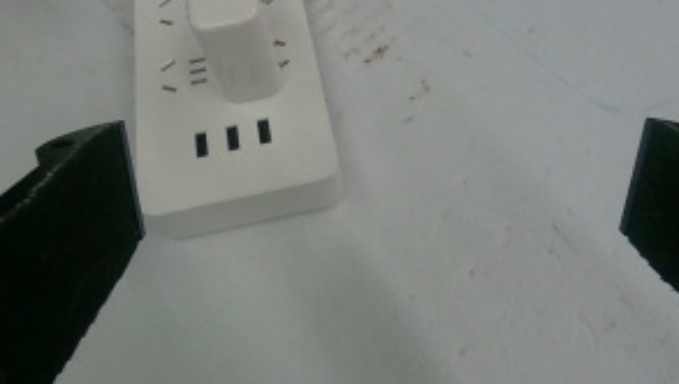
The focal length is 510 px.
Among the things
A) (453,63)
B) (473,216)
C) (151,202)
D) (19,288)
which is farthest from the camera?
(453,63)

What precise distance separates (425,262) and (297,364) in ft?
0.226

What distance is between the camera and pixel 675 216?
0.260ft

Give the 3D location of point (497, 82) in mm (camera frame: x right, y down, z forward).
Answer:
(81, -57, 257)

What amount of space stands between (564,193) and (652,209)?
0.514ft

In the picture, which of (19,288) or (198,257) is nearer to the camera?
(19,288)

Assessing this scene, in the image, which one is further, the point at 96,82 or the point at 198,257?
the point at 96,82

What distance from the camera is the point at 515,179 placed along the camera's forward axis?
23.5 centimetres

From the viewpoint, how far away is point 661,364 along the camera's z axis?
201mm

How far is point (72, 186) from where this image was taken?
0.239ft

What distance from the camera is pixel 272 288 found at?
0.732 feet

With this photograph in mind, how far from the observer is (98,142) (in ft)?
0.262

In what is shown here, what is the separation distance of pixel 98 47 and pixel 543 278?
26.4cm

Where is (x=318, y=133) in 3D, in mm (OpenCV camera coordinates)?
(-9, -26, 217)

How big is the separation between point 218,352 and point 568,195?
0.170 meters

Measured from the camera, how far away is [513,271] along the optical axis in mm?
219

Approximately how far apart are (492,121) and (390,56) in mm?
64

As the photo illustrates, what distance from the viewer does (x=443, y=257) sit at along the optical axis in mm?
223

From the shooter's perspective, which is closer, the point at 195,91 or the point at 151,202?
the point at 151,202

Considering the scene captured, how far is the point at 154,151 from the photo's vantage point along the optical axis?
22.0 cm

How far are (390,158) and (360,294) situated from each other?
6.7 cm

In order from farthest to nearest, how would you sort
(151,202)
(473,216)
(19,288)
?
(473,216)
(151,202)
(19,288)

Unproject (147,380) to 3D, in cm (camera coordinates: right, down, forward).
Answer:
(-7.9, 7.8, 21.2)
